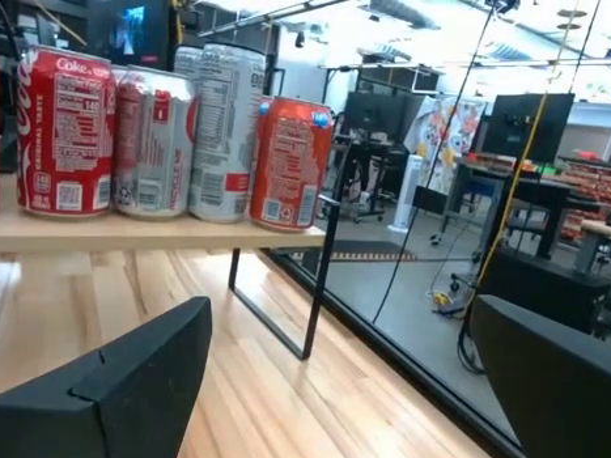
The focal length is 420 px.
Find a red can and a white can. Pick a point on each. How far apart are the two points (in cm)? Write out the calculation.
Red can: at (64, 77), depth ≈ 29.6 cm
White can: at (233, 64), depth ≈ 35.5 cm
Difference in the image plane ≈ 11.4 cm
Depth difference = 35.5 − 29.6 = 5.9 cm
Distance = √(difference in the image plane² + depth difference²) = √(11.4² + 5.9²) = 12.8 cm
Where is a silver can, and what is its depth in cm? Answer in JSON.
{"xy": [189, 52], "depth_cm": 39.0}
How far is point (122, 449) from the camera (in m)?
0.07
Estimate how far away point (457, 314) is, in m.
2.77
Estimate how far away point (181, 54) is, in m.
0.40
